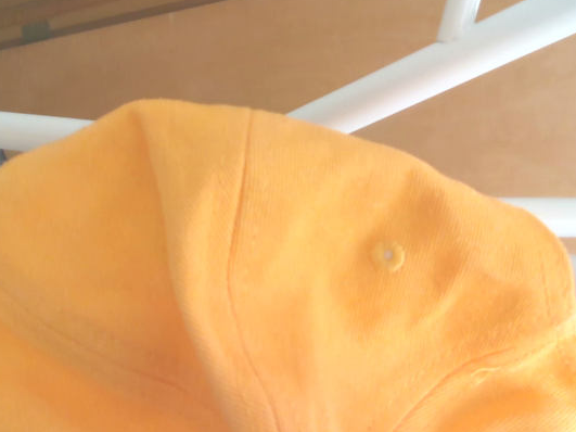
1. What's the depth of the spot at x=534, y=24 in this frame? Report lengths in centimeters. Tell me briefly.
The spot at x=534, y=24 is at a depth of 23cm.
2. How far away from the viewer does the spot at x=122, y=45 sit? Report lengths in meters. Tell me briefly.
The spot at x=122, y=45 is at a depth of 1.61m.
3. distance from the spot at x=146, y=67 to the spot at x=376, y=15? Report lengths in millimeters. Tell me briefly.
The distance from the spot at x=146, y=67 to the spot at x=376, y=15 is 571mm.
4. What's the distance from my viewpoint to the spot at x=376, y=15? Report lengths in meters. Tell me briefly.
The spot at x=376, y=15 sits 1.46m from the camera.
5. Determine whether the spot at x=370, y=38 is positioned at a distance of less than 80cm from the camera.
No
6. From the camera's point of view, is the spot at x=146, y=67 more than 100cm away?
Yes
